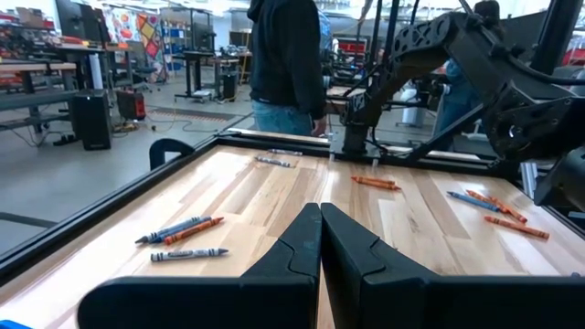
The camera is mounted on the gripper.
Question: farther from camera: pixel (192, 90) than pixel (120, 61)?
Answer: Yes.

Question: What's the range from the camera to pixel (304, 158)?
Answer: 0.76 metres, roughly.

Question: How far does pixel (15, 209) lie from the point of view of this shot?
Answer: 2.07 metres from the camera.

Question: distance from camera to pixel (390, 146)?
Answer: Estimated at 0.83 metres.

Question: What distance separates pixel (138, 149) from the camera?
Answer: Looks like 3.41 metres.

